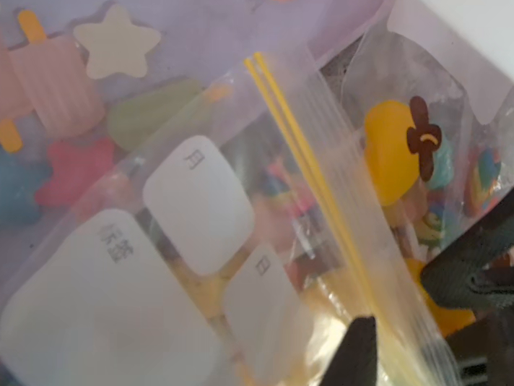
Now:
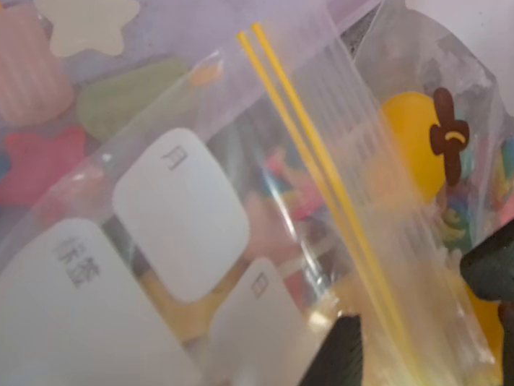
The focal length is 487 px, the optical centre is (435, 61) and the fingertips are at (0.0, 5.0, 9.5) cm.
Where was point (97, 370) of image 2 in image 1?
[133, 330]
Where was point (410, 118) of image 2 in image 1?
[390, 124]
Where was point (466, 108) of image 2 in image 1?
[440, 117]
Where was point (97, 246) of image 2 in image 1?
[131, 231]
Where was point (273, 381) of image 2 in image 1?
[275, 347]
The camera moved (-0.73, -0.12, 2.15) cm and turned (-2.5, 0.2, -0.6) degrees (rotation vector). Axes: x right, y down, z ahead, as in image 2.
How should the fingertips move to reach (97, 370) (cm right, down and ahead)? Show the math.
In image 1: (133, 330)
Lens distortion: small
Without the rotation = (133, 330) rotated by (2.5, -0.2, 0.6) degrees = (135, 300)
Shift in y = 300 − 370 = -70 px
Pixels from centre = 300 − 61 = 239 px
Depth = (focal length × move down − pixels from centre × move ahead) ÷ shift = (487 × (-0.12) − 239 × 2.15) ÷ (-70) = (-58.44 − 513.85) ÷ (-70) = -572.29 ÷ (-70) = 8.2 cm
Right of the camera ≈ -5.7 cm
Down from the camera ≈ 4.9 cm
Offset = (right, down, depth) − fingertips = (-5.7, 4.9, 8.2) − (0.0, 5.0, 9.5) = (-5.7, -0.1, -1.3) cm
Between the fingers? no
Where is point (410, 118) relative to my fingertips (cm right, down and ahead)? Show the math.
In image 1: (390, 124)
Lens distortion: small
Without the rotation = (390, 124) rotated by (2.5, -0.2, 0.6) degrees = (388, 102)
Shift in x = 388 − 410 = -22 px
Pixels from centre = 388 − 435 = -47 px
Depth = (focal length × move right − pixels from centre × move ahead) ÷ shift = (487 × (-0.73) − (-47) × 2.15) ÷ (-22) = (-355.51 − (-101.05)) ÷ (-22) = -254.46 ÷ (-22) = 11.6 cm
Right of the camera = (x − centre x) × depth ÷ focal length = (410 − 435) × 11.6 ÷ 487 = -0.6 cm
Down from the camera = (y − centre y) × depth ÷ focal length = (118 − 61) × 11.6 ÷ 487 = 1.4 cm
Offset = (right, down, depth) − fingertips = (-0.6, 1.4, 11.6) − (0.0, 5.0, 9.5) = (-0.6, -3.6, 2.1) cm
Between the fingers? no
